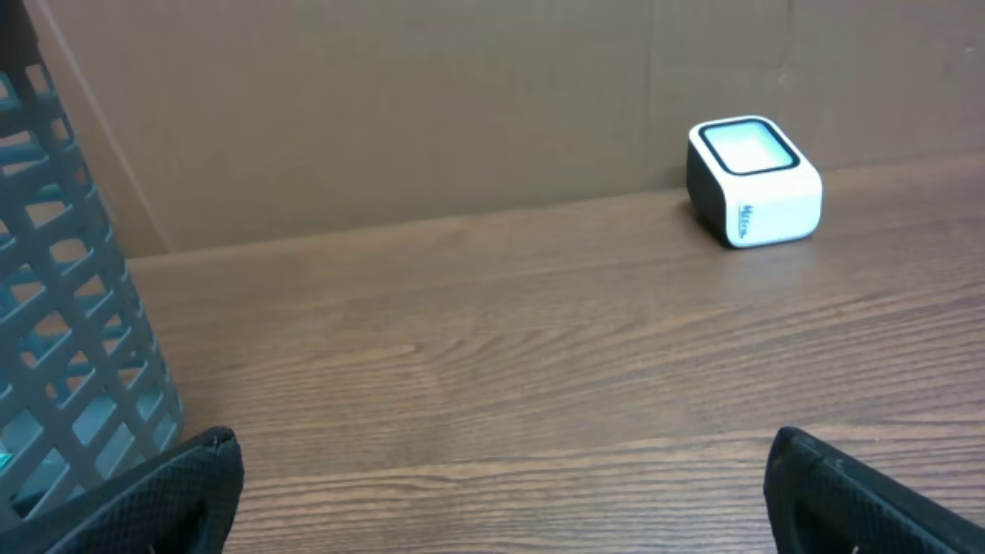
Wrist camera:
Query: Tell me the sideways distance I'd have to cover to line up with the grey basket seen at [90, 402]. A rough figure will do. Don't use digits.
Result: nineteen centimetres left
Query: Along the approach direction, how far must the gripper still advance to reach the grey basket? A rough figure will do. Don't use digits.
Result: eleven centimetres
